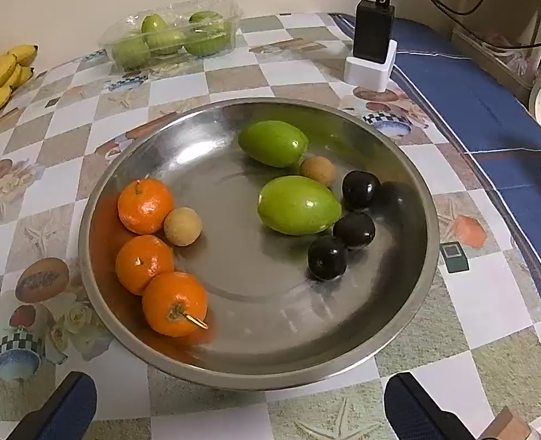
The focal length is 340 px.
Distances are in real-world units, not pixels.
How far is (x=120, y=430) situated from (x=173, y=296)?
0.281 feet

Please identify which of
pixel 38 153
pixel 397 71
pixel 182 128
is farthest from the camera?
pixel 397 71

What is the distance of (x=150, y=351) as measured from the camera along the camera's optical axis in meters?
0.151

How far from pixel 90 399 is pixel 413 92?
41.5cm

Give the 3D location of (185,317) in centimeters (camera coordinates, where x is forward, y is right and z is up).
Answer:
(17.0, -4.5, -5.1)

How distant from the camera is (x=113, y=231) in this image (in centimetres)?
22.0

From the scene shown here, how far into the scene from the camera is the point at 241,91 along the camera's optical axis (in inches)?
13.93

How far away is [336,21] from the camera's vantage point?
19.52 inches

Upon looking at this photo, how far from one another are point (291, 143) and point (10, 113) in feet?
1.457

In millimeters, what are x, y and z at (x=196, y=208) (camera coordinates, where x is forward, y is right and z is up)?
(251, -55, 9)

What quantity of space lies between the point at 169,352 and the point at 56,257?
14.1cm

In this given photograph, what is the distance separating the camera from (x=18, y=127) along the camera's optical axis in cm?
35.9

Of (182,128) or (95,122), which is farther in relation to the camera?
(95,122)

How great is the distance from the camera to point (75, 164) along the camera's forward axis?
0.964ft

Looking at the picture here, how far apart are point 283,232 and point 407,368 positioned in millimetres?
114

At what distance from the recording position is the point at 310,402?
0.164 metres

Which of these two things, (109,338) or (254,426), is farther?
(109,338)

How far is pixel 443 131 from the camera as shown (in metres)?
0.315

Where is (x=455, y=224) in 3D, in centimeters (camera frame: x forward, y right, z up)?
(23.9, 14.4, 0.2)

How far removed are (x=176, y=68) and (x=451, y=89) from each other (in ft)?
1.148

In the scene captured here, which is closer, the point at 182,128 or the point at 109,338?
the point at 109,338

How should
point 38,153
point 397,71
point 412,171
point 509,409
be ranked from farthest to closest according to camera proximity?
point 397,71
point 38,153
point 412,171
point 509,409

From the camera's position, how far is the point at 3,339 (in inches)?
7.18
